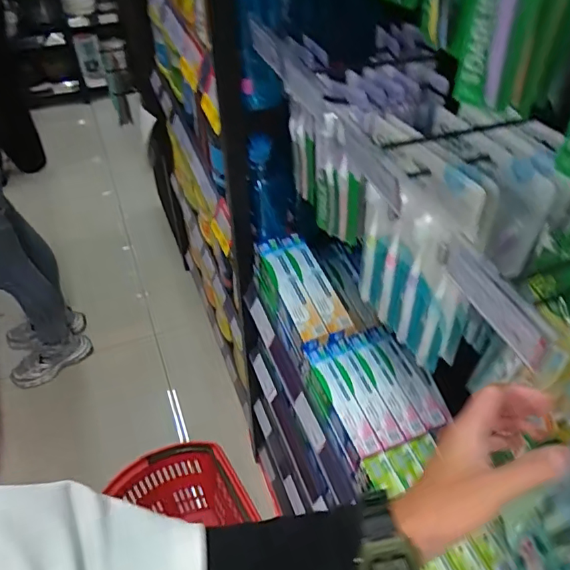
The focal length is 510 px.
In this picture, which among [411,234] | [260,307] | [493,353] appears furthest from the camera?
[260,307]

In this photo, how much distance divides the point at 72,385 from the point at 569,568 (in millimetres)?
1682

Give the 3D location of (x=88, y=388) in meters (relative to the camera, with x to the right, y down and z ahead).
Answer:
(-0.684, 0.362, 1.795)

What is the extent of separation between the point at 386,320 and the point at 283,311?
208 mm

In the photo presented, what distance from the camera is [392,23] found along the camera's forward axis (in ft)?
2.350

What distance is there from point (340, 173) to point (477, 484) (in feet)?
1.356

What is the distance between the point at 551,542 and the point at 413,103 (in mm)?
475

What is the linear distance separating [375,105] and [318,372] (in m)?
0.381

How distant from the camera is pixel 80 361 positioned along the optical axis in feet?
5.759

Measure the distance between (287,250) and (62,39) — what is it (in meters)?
2.246

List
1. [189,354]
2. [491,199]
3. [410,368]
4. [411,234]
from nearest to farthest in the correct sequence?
[491,199], [411,234], [410,368], [189,354]

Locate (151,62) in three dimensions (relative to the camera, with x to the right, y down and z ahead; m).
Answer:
(-0.360, -0.604, 1.402)

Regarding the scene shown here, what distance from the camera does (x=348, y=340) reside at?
2.595 feet

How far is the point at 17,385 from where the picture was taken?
5.436 ft

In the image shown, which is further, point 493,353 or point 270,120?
point 270,120

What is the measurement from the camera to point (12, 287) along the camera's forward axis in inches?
56.81

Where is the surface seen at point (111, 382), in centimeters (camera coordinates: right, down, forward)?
(-61.3, 34.3, 181.7)

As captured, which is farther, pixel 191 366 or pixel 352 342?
pixel 191 366

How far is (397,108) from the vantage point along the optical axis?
61.3cm

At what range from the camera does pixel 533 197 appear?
0.487 metres

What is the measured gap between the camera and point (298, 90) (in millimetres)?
646

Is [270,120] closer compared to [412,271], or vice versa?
[412,271]

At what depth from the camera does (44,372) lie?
1675 mm
